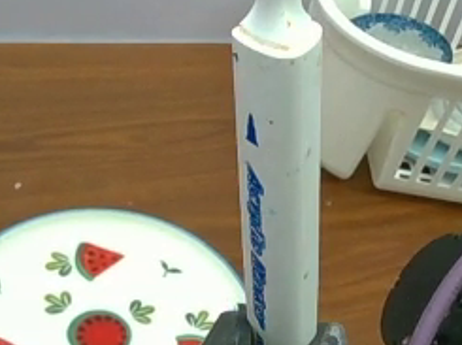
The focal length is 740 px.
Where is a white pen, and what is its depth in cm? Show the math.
Location: (274, 172)
Endpoints: (238, 162), (319, 162)
Size in pixels = 319 - 238 = 81 px
True size: about 1.2 cm
Distance from the camera = focal length * true size / size in pixels = 740 * 1.2 / 81 = 11.0 cm
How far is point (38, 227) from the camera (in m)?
0.536
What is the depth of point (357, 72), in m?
0.608
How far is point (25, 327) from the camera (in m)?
0.479
